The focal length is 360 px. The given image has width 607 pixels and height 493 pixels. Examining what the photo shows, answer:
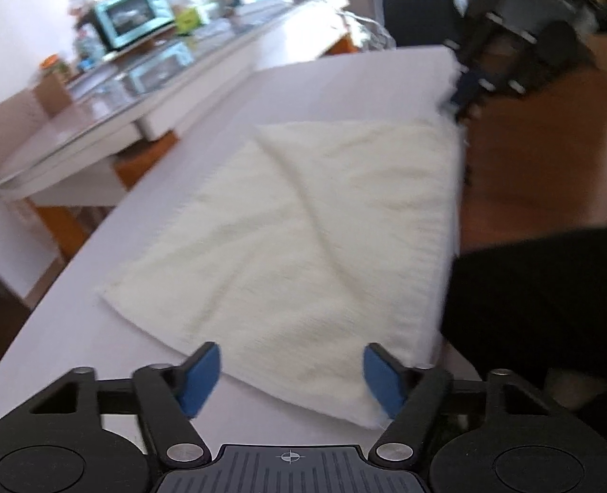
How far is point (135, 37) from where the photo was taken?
150.1 cm

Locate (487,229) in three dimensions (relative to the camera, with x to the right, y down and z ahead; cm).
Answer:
(60.0, -6.0, 105.1)

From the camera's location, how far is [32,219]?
1.281 m

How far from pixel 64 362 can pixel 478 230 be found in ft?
3.726

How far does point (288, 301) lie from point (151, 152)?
361 mm

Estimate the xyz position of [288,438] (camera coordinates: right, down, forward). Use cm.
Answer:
(-0.7, 9.5, 15.8)

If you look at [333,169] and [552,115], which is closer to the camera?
[333,169]

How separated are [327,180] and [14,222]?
1813 millimetres

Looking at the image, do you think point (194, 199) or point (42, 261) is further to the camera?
point (42, 261)

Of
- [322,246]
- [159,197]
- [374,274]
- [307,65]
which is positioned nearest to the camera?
[374,274]

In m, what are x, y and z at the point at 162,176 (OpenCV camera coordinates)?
(-0.180, -0.092, 0.425)

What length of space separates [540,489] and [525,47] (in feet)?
1.047

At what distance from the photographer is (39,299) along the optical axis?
152.0 cm

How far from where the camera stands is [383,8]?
1.031 metres

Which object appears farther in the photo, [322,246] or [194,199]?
[194,199]

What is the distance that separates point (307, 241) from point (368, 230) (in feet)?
0.144

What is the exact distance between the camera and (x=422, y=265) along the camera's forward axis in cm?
20.9

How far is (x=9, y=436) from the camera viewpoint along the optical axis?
4.5 cm

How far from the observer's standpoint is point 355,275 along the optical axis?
219 mm

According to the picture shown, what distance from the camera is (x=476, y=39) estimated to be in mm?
256

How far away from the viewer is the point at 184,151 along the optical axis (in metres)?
0.461

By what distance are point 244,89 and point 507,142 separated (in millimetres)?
1272

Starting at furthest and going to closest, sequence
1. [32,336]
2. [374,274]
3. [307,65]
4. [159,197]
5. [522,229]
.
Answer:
[522,229] → [307,65] → [159,197] → [32,336] → [374,274]
